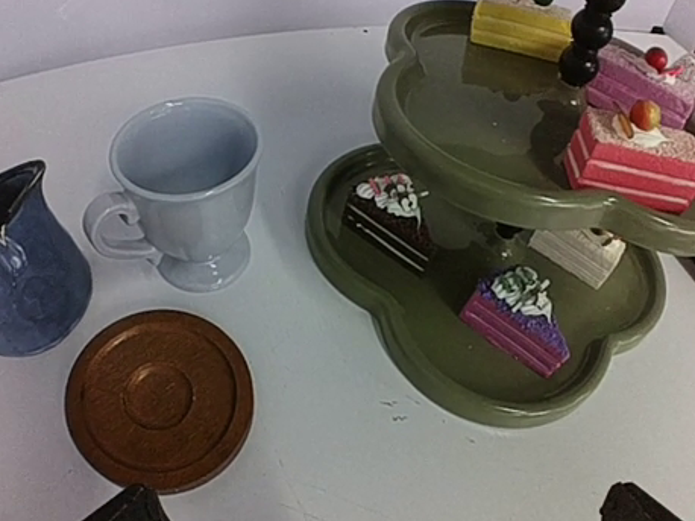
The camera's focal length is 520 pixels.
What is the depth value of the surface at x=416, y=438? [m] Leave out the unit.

0.281

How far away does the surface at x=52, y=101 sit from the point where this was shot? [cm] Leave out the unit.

43.2

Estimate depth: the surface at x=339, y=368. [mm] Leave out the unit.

304

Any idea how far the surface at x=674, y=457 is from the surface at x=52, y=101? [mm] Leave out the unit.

604

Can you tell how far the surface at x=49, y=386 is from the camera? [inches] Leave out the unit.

10.7

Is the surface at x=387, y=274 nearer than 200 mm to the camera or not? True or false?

false

